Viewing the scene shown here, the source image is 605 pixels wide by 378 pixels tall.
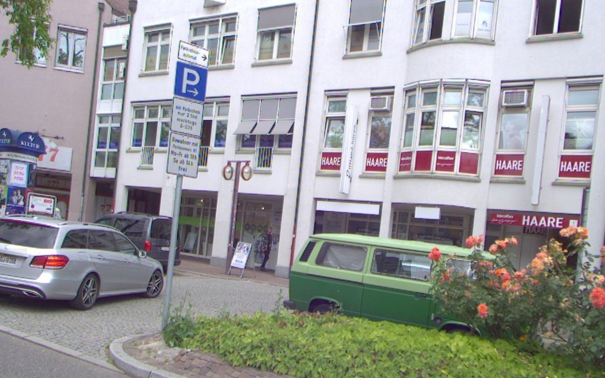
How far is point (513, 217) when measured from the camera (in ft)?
53.1

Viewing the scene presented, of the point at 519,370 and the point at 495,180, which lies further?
the point at 495,180

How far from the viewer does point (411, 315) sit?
8.72 m

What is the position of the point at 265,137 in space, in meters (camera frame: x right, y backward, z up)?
(-1.67, -23.99, 2.20)

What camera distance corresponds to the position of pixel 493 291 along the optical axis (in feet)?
20.6

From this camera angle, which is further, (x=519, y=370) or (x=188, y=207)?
(x=188, y=207)

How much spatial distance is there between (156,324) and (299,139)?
1261 cm

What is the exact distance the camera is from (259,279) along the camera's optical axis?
60.4 ft

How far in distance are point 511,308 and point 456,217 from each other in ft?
47.6

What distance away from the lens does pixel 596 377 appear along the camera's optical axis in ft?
15.8

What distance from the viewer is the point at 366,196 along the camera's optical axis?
18.7 metres

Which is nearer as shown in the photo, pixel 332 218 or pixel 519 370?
pixel 519 370

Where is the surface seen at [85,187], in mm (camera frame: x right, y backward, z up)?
(-11547, -27878, 64)

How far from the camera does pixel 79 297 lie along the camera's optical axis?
28.7 ft

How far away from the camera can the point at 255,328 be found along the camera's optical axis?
614 cm

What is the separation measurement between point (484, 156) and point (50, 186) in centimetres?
2456

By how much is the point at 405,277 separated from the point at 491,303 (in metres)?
4.25

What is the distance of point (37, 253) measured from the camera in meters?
8.16

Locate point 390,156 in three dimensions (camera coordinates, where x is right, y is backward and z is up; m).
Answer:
(3.05, -18.33, 1.06)

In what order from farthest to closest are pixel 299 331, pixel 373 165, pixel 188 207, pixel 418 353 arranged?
pixel 188 207 > pixel 373 165 > pixel 299 331 > pixel 418 353

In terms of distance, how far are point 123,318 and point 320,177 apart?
11821 millimetres

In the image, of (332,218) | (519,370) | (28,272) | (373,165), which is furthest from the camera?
(332,218)

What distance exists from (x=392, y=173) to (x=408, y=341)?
12680 mm
